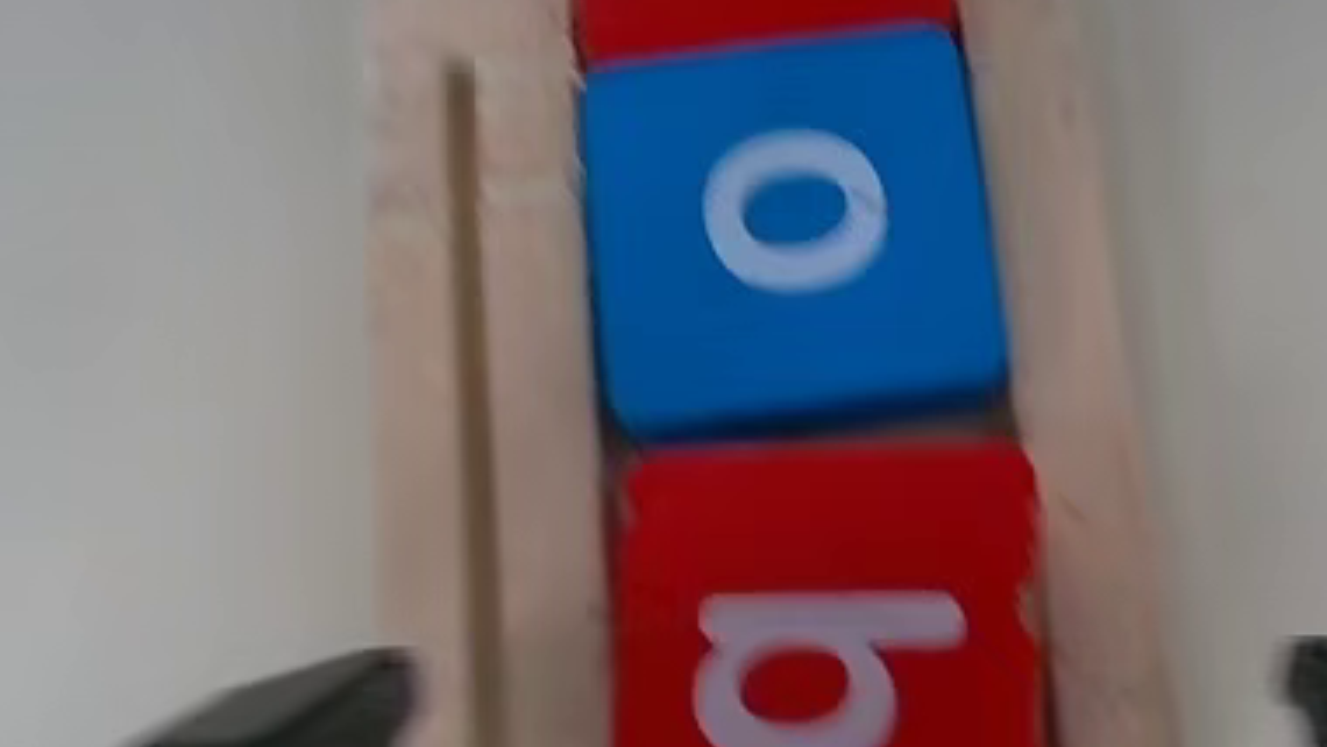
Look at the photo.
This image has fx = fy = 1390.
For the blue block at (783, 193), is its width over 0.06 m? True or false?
False.
